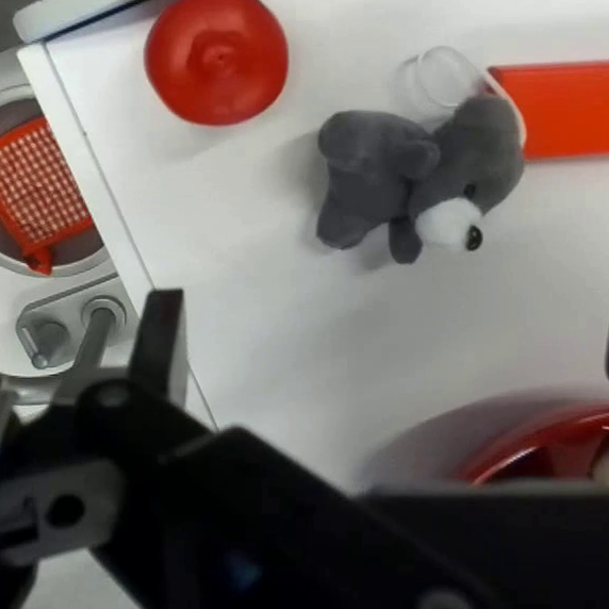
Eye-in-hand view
**Pushing the red pepper near (216, 55) over toward the grey plush bear: right or left, camera view?**
right

**Suppose the red pepper near (216, 55) stays put and the grey plush bear is blown away from it. Would the grey plush bear drift to the right in the photo?**
yes

